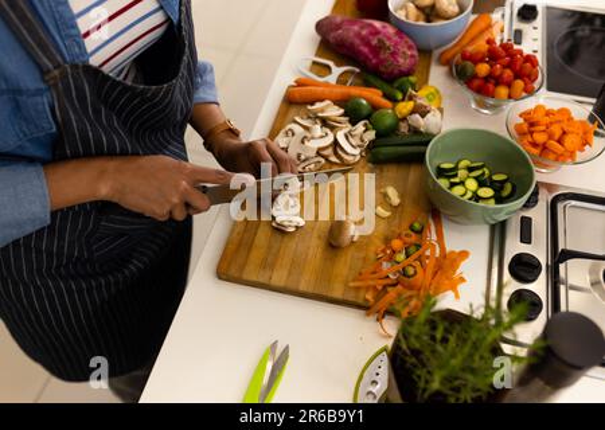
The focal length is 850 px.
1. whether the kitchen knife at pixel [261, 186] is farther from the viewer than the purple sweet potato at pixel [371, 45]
No.
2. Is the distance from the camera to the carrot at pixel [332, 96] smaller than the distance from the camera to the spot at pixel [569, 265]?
No.
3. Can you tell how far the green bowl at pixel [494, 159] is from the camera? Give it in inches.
It's about 56.0 inches away.
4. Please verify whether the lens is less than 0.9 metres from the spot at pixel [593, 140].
No.
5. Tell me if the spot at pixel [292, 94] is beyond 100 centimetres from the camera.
Yes.
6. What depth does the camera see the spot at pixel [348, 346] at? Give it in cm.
Maybe 126.0 centimetres.
